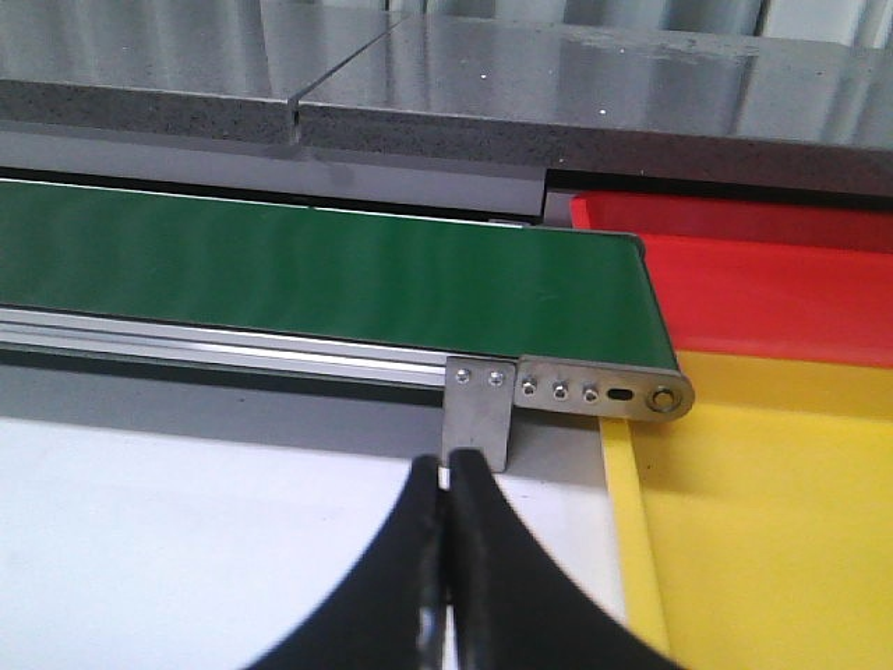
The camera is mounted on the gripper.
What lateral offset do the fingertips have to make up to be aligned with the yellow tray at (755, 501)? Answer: The lateral offset of the yellow tray at (755, 501) from the gripper fingertips is 15.0 cm to the right.
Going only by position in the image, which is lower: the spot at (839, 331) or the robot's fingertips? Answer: The robot's fingertips are lower in the image.
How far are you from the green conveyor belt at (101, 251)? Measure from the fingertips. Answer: The separation between the fingertips and the green conveyor belt at (101, 251) measures 34.6 cm.
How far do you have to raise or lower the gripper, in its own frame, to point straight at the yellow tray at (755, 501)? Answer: In the gripper's frame, the vertical correction needed to align with the yellow tray at (755, 501) is 13.3 cm down.
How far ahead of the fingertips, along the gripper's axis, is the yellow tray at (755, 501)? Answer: Along where the gripper points, the separation between its tips and the yellow tray at (755, 501) is 19.1 cm.
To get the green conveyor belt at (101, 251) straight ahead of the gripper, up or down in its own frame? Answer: In the gripper's frame, pointing straight at the green conveyor belt at (101, 251) requires the gripper to move down.
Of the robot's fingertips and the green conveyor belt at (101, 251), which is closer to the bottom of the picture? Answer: The robot's fingertips are closer to the bottom edge than the green conveyor belt at (101, 251).
